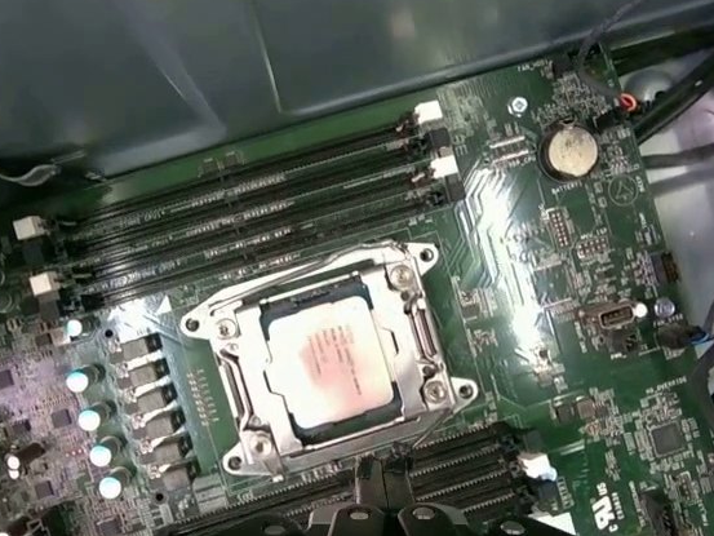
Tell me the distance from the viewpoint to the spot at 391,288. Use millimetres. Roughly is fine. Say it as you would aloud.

one hundred ninety-seven millimetres

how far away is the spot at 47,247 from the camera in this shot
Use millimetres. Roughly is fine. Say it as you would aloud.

one hundred eighty-one millimetres

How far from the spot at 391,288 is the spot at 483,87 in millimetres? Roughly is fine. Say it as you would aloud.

eighty-nine millimetres

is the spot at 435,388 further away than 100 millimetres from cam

yes

